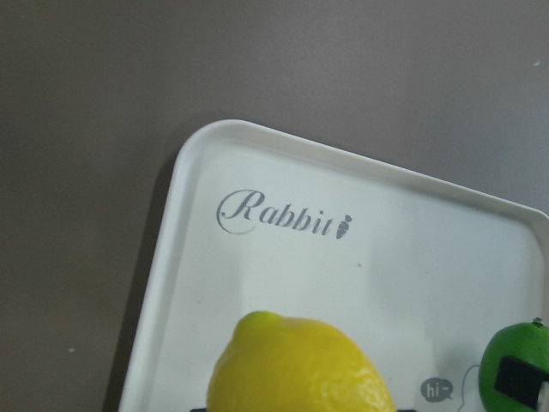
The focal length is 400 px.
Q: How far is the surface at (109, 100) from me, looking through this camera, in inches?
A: 8.2
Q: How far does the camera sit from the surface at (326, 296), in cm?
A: 24.5
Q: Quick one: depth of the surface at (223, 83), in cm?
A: 23.4
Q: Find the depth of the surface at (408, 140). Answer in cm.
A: 28.3
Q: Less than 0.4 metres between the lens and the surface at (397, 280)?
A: Yes.
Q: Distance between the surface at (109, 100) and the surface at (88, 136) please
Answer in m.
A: 0.022
